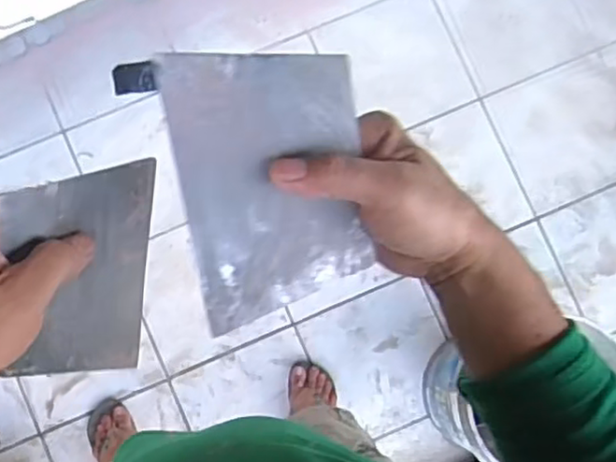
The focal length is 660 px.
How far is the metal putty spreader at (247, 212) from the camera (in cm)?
34.3
